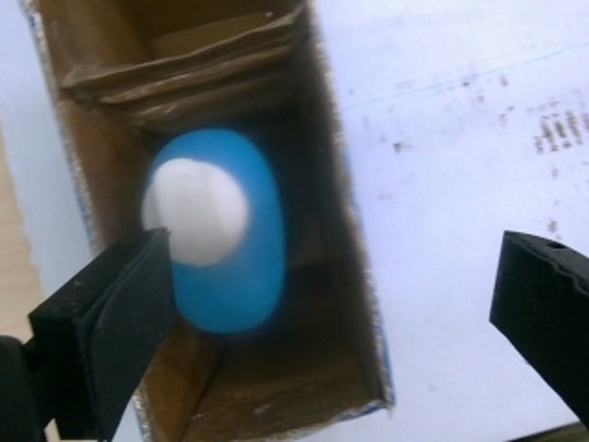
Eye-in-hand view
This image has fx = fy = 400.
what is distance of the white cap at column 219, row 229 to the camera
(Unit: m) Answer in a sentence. The white cap at column 219, row 229 lies at roughly 0.122 metres from the camera.
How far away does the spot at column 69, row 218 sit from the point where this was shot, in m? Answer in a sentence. As far as I can tell, the spot at column 69, row 218 is 0.320 metres from the camera.
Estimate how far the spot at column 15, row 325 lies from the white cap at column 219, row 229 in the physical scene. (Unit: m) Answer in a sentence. The Euclidean distance from the white cap at column 219, row 229 to the spot at column 15, row 325 measures 0.308 metres.
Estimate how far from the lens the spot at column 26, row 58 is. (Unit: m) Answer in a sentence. The spot at column 26, row 58 appears at a camera distance of 0.318 metres.
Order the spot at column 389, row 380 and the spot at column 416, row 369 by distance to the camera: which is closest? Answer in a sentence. Looking at the spot at column 389, row 380 and the spot at column 416, row 369, the camera sits closer to the spot at column 389, row 380.
